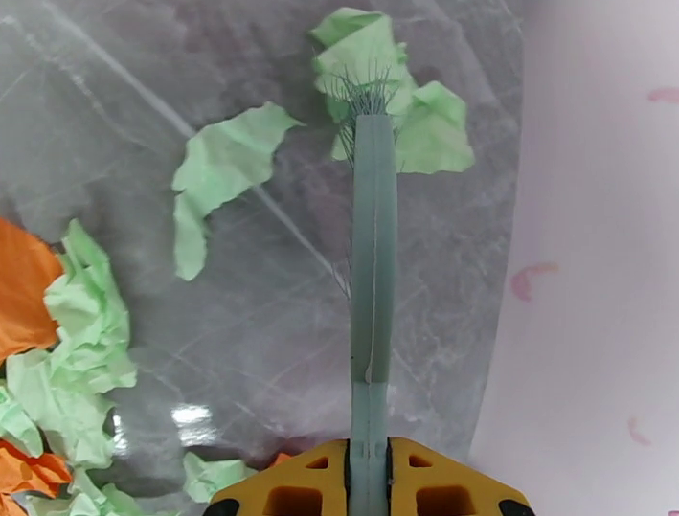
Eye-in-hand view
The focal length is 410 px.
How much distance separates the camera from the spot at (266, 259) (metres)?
0.210 metres
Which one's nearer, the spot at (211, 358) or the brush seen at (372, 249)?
the brush seen at (372, 249)
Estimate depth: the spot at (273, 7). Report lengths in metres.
0.180 metres
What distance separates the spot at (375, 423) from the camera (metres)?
0.080 metres
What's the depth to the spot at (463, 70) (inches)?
10.1 inches
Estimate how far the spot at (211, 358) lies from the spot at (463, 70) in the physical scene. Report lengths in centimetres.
25.0 centimetres
